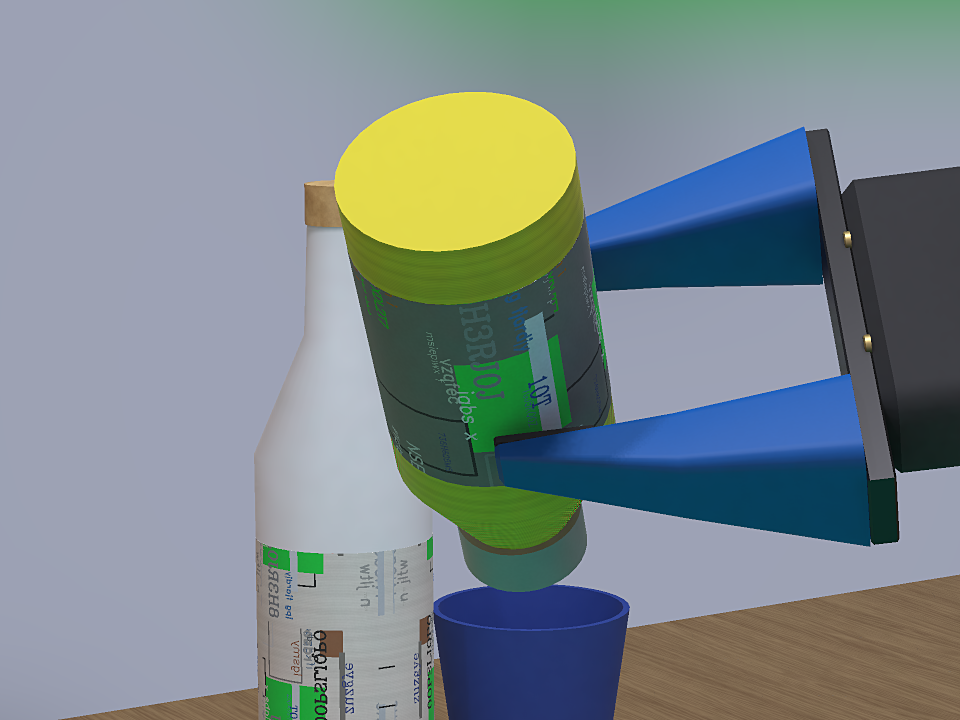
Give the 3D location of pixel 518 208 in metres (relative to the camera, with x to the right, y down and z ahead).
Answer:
(0.008, -0.031, 0.579)

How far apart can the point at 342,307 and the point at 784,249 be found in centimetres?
54.2

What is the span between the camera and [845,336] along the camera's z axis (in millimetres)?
609

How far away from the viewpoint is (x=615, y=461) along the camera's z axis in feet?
1.955

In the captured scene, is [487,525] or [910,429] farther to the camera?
[487,525]

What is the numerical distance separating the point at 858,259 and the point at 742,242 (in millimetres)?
31

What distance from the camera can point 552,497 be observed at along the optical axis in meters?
0.627

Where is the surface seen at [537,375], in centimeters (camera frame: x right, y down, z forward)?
(1.2, 0.3, 60.2)

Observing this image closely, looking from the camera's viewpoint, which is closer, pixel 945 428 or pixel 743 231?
pixel 945 428

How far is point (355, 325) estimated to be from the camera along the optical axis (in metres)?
1.176

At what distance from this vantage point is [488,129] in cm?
59.9

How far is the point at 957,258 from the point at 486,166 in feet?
0.358

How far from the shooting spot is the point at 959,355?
597mm

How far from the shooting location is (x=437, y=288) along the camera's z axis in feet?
1.905

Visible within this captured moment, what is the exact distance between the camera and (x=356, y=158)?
1.962ft

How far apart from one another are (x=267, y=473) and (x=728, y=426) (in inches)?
23.73

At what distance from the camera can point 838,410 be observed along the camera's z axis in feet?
1.924

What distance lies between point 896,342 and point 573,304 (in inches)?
2.75

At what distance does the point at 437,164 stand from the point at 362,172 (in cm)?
1.6

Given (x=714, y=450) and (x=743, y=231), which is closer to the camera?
(x=714, y=450)

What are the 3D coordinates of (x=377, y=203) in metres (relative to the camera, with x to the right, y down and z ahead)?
(-0.021, -0.033, 0.586)
